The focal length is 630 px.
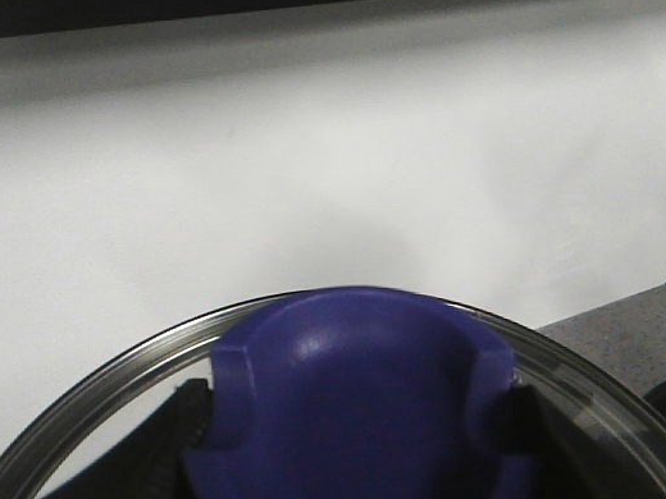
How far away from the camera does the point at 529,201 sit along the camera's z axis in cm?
46.2

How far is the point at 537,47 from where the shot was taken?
39.8cm

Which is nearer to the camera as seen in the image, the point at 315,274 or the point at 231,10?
the point at 231,10

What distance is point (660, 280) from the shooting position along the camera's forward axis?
0.588 meters

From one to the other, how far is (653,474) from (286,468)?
59mm

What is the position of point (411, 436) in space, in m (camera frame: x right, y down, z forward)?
(0.014, 0.034, 0.115)

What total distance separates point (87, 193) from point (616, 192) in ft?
1.278

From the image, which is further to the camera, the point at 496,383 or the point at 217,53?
the point at 217,53

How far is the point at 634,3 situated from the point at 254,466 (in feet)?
1.383

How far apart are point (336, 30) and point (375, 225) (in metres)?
0.130

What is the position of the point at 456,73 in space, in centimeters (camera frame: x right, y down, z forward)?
(7.5, -10.7, 38.3)

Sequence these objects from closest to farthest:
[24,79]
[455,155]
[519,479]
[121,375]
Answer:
[519,479] → [121,375] → [24,79] → [455,155]

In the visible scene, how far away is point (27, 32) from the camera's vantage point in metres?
0.234

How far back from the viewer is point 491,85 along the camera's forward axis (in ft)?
1.302

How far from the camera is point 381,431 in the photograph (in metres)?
0.116

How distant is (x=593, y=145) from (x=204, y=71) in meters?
0.292

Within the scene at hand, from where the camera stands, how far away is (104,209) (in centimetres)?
33.4

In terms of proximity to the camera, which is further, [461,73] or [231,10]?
[461,73]

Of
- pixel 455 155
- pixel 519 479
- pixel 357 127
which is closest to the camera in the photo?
pixel 519 479

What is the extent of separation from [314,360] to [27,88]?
0.232m

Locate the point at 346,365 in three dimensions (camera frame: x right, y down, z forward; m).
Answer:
(0.003, 0.023, 0.128)

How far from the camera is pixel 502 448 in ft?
0.348

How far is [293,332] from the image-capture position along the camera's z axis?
12.9 centimetres
